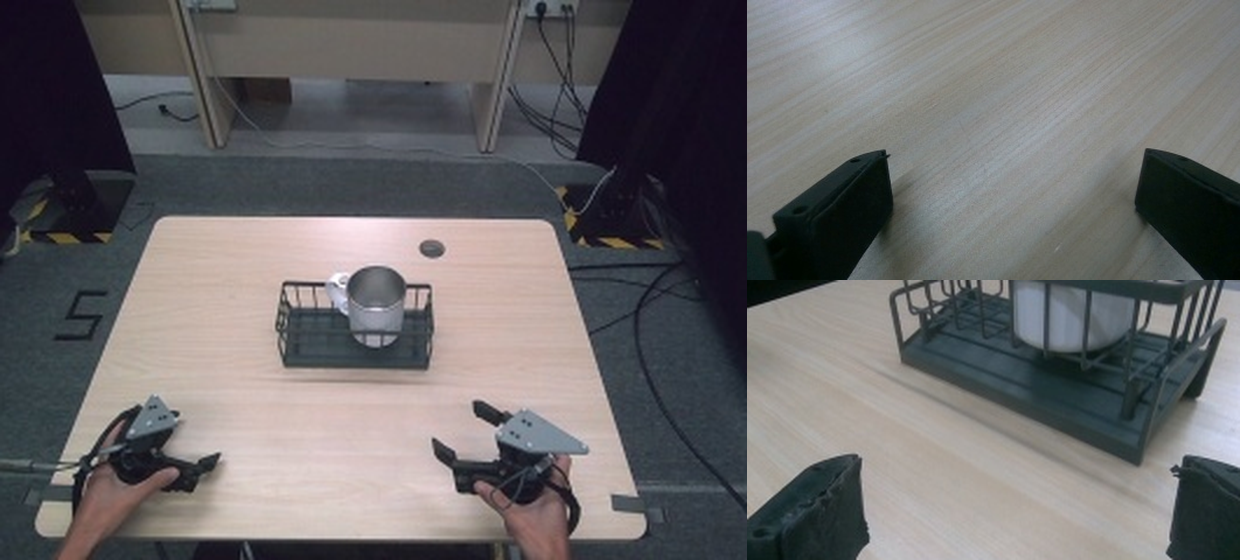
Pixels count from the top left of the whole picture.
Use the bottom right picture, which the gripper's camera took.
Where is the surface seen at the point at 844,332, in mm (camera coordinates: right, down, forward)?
(-161, -93, 434)

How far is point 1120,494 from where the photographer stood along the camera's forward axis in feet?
0.732

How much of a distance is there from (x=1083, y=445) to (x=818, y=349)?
0.950ft

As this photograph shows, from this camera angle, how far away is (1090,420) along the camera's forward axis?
0.836ft

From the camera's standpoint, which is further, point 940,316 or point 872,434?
point 940,316

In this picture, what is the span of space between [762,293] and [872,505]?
0.865m

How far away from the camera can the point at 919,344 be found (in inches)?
14.07

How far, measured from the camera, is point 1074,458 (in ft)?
0.817

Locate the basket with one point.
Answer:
[1152, 364]

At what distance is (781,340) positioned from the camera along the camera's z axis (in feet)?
1.406

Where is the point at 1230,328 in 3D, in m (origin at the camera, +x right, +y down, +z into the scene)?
(0.222, -0.085, 0.391)

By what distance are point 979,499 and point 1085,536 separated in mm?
60

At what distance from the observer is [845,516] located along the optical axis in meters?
0.084

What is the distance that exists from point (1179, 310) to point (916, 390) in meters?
0.201

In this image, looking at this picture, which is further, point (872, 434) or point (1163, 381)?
point (872, 434)

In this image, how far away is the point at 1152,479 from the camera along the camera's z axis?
23.1cm

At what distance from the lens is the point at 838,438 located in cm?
27.8

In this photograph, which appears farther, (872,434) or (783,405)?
(783,405)
